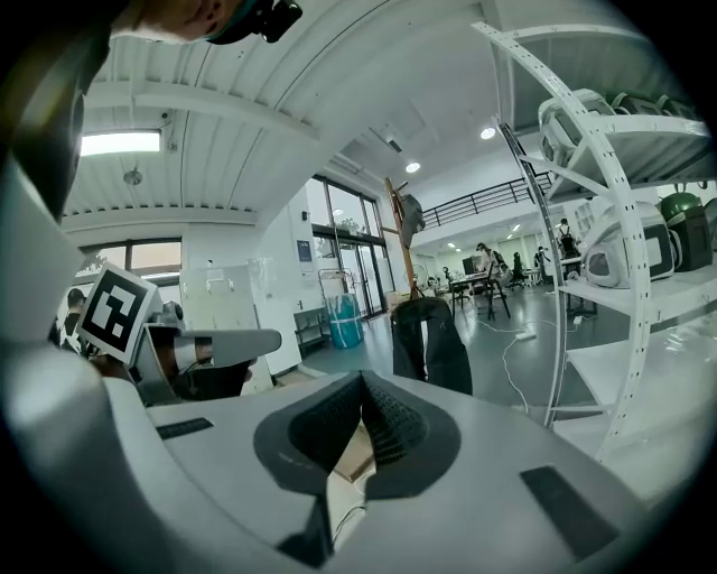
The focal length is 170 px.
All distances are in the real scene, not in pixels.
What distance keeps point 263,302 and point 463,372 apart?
2479 millimetres

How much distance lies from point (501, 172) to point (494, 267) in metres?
4.26

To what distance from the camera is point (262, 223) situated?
2.62m

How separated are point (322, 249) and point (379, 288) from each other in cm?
242.0

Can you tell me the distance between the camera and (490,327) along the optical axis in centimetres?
209.6

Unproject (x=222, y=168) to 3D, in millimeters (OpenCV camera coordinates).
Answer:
(-1654, -1423, 1431)

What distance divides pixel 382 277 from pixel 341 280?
2.01 meters

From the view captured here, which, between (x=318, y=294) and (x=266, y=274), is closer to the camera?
(x=266, y=274)

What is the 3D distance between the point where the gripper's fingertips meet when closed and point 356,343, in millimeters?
2930

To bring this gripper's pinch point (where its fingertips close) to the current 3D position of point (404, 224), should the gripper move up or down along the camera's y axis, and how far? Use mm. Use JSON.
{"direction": "up", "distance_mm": 338}

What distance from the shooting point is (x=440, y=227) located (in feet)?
19.01

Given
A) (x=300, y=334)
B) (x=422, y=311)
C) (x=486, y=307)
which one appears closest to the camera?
(x=422, y=311)

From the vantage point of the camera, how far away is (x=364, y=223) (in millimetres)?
5608

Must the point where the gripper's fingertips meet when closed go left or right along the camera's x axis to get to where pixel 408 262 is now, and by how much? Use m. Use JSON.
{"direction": "right", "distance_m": 0.230}

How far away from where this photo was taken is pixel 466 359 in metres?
0.57

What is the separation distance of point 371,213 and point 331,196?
1.95 meters

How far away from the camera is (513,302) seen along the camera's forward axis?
114.43 inches

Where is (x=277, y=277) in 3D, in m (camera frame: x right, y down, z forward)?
(-1.346, -0.167, 2.559)

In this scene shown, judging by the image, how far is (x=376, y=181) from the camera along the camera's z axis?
5.46m

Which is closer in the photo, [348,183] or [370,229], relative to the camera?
[348,183]

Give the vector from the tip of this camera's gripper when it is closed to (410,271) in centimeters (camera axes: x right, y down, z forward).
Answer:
(23.9, -12.8, 66.6)

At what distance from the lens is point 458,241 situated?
230.66 inches

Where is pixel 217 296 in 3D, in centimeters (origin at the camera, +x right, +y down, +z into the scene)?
(-181.7, 11.0, 177.6)

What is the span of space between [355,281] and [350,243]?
45.13 inches

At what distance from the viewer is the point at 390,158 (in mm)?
4631

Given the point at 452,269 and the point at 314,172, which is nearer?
the point at 314,172

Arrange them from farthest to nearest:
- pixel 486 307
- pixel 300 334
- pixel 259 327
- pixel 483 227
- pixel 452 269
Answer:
pixel 452 269
pixel 483 227
pixel 486 307
pixel 300 334
pixel 259 327
